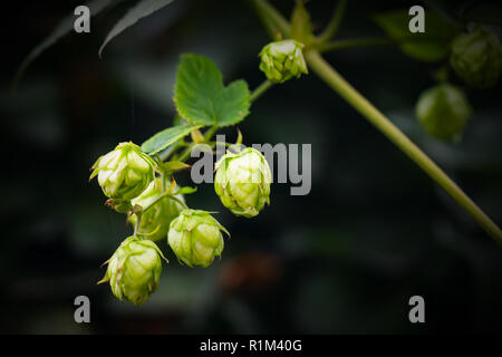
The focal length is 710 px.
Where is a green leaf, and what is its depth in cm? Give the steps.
Pixel: (418, 40)
Edge pixels: (374, 20), (449, 44)
Apparent size = √((449 - 374)² + (44 - 20)²) = 79 px
Physical size ≈ 4.0 cm
Distance = focal length · physical size / apparent size = 710 · 4.0 / 79 = 35.9 cm
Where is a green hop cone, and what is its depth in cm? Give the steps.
Pixel: (243, 182)
Edge pixels: (240, 152), (247, 216)
Apparent size = √((247 - 240)² + (216 - 152)²) = 64 px
Physical size ≈ 2.6 cm
Distance = focal length · physical size / apparent size = 710 · 2.6 / 64 = 28.8 cm
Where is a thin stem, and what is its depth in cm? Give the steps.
Pixel: (353, 44)
Edge pixels: (316, 48), (393, 41)
Apparent size = √((393 - 316)² + (48 - 41)²) = 77 px
Physical size ≈ 3.7 cm
Distance = focal length · physical size / apparent size = 710 · 3.7 / 77 = 34.1 cm
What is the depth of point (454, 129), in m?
0.378
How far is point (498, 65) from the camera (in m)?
0.315
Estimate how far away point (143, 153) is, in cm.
27.9
